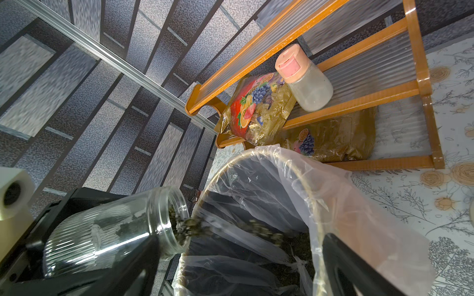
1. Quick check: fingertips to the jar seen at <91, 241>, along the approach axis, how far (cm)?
3.7 cm
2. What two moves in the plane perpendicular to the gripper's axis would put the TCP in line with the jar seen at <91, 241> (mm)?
left 137 mm and down 51 mm
